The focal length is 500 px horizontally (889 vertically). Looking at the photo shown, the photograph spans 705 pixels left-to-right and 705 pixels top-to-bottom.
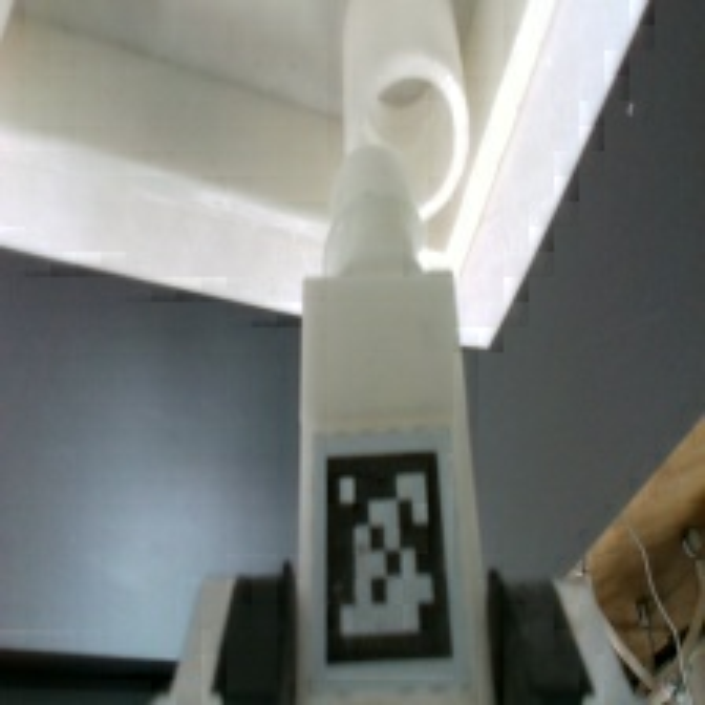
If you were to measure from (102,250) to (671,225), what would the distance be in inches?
7.75

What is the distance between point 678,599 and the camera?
2.220 m

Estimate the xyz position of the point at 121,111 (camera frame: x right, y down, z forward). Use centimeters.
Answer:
(-6.2, -3.5, 13.1)

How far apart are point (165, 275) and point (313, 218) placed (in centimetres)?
4.5

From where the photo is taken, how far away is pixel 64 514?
0.884ft

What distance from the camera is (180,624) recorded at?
0.350 metres

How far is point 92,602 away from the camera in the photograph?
1.068 feet

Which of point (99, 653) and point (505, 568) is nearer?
point (505, 568)

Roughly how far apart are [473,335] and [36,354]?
17.7cm

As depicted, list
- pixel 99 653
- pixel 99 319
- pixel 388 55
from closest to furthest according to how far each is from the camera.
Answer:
1. pixel 388 55
2. pixel 99 319
3. pixel 99 653

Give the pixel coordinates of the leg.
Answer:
[385, 442]

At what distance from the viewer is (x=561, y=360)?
0.737ft

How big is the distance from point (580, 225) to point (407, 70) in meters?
0.098

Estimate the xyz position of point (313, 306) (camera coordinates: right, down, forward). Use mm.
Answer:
(-7, -4, 83)

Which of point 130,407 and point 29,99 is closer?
point 29,99

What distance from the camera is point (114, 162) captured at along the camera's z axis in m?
0.127

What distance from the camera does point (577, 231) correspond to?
0.188 metres

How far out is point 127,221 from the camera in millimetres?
137
